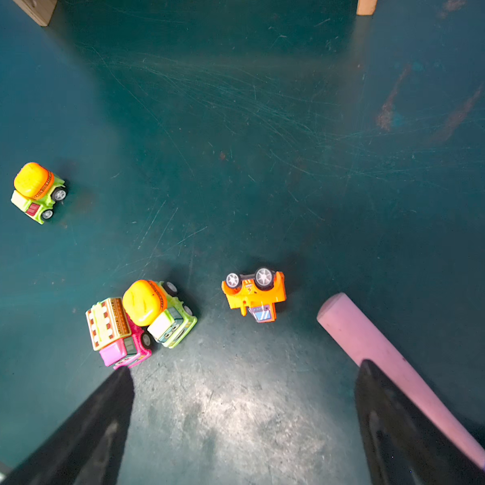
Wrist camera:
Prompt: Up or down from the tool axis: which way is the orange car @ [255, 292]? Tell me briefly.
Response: Shift down.

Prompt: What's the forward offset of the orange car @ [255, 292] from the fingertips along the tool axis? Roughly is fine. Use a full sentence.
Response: In the gripper's forward direction, the gap from the tips to the orange car @ [255, 292] measures 85 millimeters.

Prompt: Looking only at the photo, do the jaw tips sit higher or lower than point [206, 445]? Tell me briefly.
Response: The jaw tips are higher in the photo.

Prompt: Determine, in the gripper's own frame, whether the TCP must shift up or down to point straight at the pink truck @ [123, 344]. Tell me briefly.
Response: The gripper should go down.

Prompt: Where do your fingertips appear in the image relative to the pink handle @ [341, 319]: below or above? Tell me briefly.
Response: The fingertips appear below the pink handle @ [341, 319] in the image.

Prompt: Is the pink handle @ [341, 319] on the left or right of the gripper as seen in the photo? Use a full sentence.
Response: With the gripper as reference, the pink handle @ [341, 319] sits to the right.

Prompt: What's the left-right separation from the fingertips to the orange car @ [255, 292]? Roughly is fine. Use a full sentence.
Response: Measured left/right from the fingertips, the orange car @ [255, 292] sits 14 millimeters to the right.

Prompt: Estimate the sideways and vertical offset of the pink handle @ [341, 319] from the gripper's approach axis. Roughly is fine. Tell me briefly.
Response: It's 68 millimeters to the right and 41 millimeters down.

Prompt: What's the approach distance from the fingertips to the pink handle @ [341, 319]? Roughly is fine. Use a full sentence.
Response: In the gripper's forward direction, the gap from the tips to the pink handle @ [341, 319] measures 66 millimeters.

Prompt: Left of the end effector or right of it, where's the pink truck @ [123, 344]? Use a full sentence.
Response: To line up with the pink truck @ [123, 344], the gripper must shift left.

